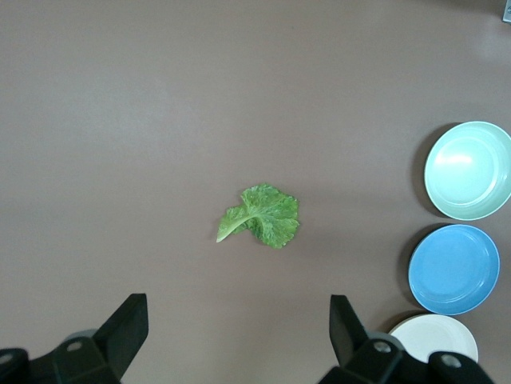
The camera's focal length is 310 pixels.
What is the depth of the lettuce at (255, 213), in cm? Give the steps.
Actual span: about 14.4 cm
Edge pixels: (226, 210), (298, 219)
Span in pixels = sqrt((298 - 226)^2 + (219 - 210)^2) = 73 px
Depth = focal length * actual span / span in pixels = 310 * 14.4 / 73 = 61.2 cm
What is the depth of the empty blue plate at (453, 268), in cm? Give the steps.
Actual span: about 20.0 cm
Edge pixels: (447, 314), (460, 224)
Span in pixels = sqrt((460 - 447)^2 + (314 - 224)^2) = 91 px
Depth = focal length * actual span / span in pixels = 310 * 20.0 / 91 = 68.1 cm
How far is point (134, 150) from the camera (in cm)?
59.1
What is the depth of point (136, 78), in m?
0.574
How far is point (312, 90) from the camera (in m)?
0.599
